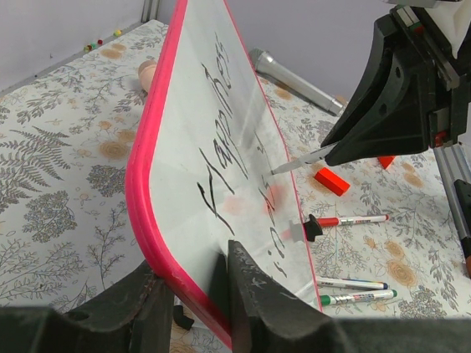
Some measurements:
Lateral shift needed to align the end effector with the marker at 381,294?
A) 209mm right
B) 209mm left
A
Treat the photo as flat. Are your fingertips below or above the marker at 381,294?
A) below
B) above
B
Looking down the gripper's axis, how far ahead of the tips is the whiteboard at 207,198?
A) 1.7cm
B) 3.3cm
A
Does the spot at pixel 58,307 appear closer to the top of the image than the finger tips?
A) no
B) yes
A
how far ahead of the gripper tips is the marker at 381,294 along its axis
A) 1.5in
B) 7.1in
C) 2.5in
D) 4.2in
D
